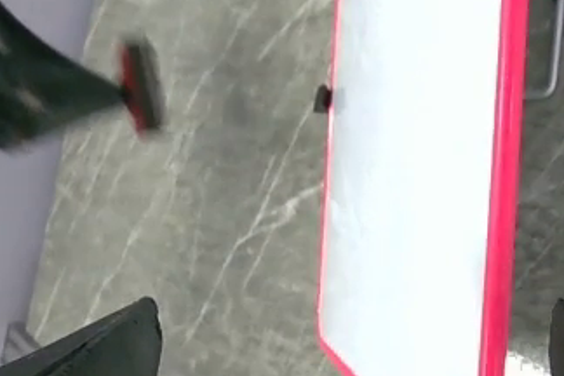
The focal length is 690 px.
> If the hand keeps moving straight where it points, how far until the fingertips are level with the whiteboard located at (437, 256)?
About 5 centimeters.
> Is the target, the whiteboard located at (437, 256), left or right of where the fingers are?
Right.
